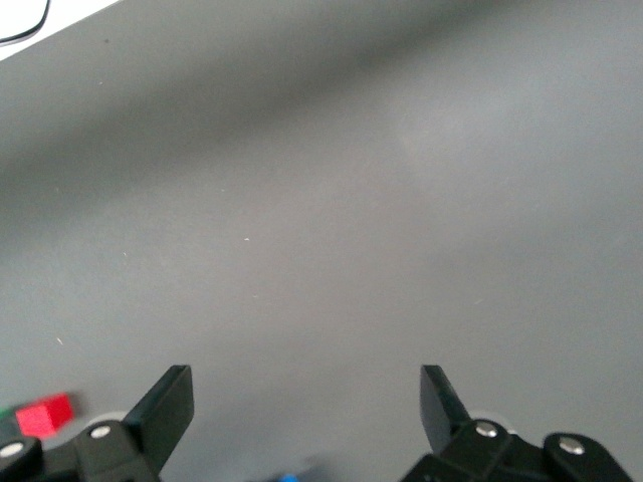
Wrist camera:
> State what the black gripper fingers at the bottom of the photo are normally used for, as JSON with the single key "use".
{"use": "grasping and holding objects"}
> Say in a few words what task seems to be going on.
Possibly picking up small colored blocks
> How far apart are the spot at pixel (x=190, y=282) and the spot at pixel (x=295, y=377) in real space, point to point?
6.9 inches
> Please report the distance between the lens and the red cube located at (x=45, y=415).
17.6 inches
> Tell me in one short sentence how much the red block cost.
The photo can't show what the red block cost.
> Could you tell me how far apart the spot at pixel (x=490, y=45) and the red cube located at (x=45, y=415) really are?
26.6 inches
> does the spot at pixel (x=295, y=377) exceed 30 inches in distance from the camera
no
